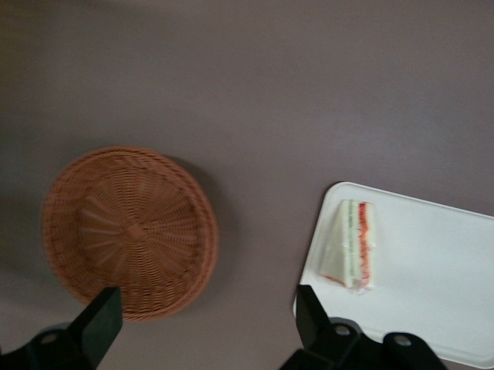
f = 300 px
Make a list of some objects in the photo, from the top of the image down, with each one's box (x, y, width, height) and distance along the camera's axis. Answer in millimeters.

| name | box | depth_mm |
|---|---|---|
| brown wicker basket | [42, 146, 176, 175] | 516 |
| white tray | [300, 183, 194, 185] | 499 |

